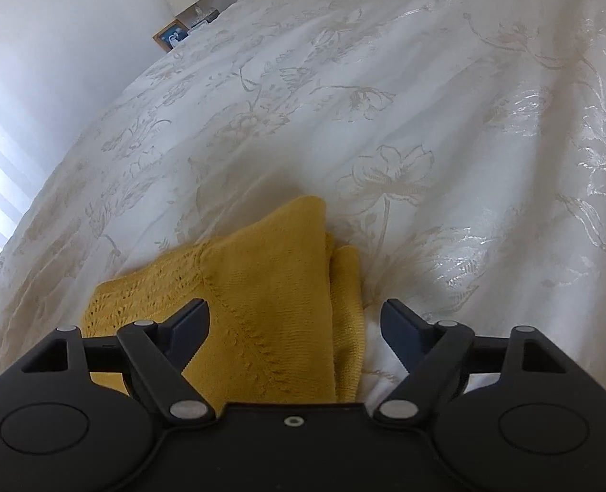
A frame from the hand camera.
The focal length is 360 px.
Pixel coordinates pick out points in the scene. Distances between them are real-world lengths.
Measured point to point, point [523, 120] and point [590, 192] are 6.5 centimeters apart.
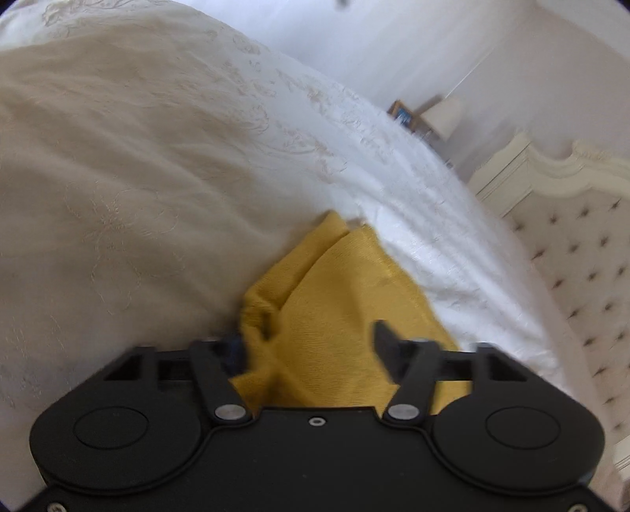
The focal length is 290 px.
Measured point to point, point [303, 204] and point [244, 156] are 5.4 centimeters apart.
